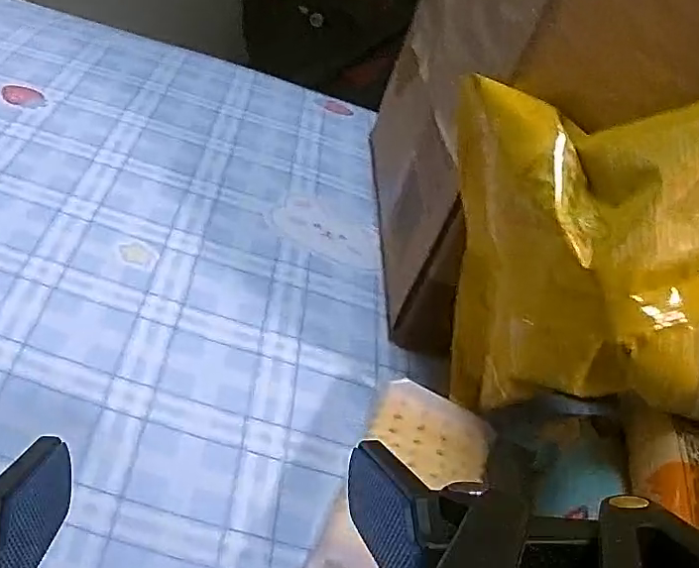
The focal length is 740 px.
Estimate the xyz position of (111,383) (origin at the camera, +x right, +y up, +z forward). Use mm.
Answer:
(-89, -38, 264)

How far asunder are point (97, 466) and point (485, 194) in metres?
0.17

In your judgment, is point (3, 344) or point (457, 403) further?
point (457, 403)

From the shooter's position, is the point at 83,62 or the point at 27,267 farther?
the point at 83,62

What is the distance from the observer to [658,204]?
0.741ft

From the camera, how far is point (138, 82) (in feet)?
1.53

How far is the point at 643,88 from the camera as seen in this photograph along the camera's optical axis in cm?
26.8

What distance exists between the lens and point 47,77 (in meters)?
0.43

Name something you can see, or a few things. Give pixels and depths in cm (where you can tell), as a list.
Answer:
- yellow bag (619, 254): 22.9 cm
- cracker packet (414, 456)
- cardboard box (668, 26): 25.2 cm

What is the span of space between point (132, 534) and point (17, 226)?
16.7 cm

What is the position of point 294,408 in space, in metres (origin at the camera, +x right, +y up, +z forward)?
(-0.021, -0.050, 0.290)

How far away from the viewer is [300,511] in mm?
251

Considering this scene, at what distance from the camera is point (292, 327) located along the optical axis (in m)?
0.33

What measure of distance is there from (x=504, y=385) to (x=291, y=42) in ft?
4.01

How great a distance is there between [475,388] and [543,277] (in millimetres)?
70

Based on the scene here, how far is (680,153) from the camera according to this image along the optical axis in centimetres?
22.6

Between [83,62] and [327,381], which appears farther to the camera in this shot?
[83,62]

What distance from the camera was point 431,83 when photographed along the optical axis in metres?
0.37
